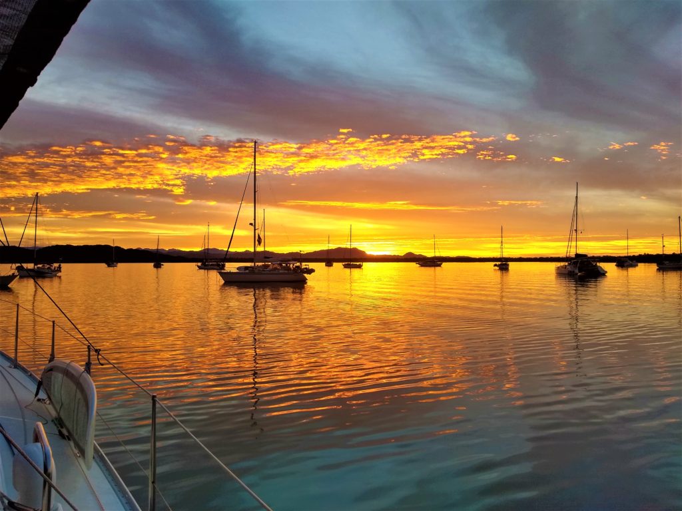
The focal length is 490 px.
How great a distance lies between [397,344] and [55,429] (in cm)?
1427

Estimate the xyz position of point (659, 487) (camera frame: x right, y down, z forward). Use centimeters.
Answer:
(459, 335, 708)

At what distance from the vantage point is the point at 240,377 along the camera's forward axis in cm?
1363

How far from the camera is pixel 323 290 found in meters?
55.1

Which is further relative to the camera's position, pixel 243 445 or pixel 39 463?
pixel 243 445

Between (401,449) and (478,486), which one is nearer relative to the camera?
(478,486)

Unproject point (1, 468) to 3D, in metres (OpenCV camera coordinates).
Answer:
(-3.36, 2.11, 4.86)

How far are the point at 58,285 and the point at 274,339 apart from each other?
54454 mm

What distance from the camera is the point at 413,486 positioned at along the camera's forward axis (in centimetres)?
711

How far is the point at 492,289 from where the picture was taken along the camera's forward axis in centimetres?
5562

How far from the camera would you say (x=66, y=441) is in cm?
596

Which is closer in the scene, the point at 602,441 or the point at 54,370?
the point at 54,370

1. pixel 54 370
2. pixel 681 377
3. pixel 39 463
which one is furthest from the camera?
pixel 681 377

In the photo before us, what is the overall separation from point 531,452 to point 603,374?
697cm

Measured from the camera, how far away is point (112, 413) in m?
10.0

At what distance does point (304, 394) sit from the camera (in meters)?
11.9

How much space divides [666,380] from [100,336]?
20.7 meters

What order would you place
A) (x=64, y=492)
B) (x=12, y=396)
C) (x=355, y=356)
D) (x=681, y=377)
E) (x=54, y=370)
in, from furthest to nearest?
(x=355, y=356) → (x=681, y=377) → (x=12, y=396) → (x=54, y=370) → (x=64, y=492)

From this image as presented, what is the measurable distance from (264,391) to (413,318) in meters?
17.2

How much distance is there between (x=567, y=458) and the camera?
8.03 meters

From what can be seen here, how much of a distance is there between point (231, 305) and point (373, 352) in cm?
2049

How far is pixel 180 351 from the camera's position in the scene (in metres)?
17.6

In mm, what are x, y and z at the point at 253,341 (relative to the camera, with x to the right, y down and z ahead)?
(-3586, 3531, 20078)
